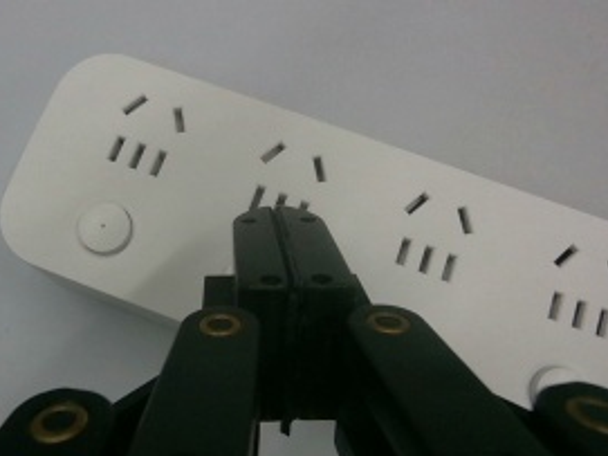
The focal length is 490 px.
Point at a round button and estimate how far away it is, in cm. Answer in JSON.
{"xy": [106, 228], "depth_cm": 13.2}
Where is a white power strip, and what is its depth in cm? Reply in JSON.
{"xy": [559, 297], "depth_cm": 13.0}
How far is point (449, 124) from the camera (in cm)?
17.2
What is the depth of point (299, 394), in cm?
8.6
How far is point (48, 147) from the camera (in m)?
0.139
